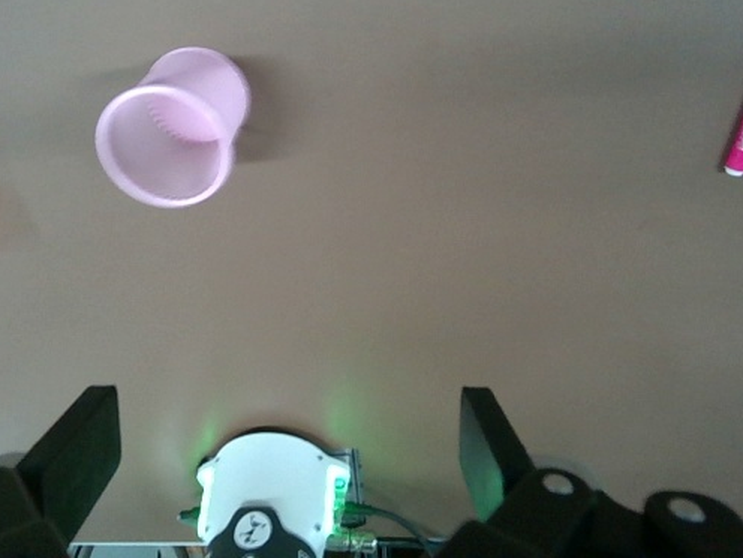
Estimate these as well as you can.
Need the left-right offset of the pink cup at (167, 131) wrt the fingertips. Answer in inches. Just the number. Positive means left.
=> 4.9
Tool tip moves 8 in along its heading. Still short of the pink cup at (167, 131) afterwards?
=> Yes
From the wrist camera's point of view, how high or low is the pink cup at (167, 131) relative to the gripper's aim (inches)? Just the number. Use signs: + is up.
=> 3.7
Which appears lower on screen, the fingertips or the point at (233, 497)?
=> The point at (233, 497)
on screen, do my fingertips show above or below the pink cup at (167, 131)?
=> Below
